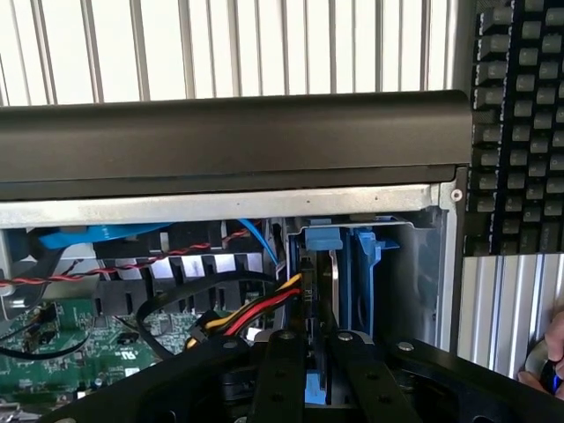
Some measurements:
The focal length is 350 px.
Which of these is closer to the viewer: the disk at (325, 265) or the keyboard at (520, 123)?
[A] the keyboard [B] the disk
[B] the disk

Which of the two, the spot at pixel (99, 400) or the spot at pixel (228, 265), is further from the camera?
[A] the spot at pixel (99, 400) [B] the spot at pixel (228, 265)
[B] the spot at pixel (228, 265)

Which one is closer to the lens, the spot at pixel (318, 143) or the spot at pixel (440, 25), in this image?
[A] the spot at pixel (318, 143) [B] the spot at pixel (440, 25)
[A] the spot at pixel (318, 143)

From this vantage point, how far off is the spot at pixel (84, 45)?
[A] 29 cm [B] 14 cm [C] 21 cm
[A] 29 cm

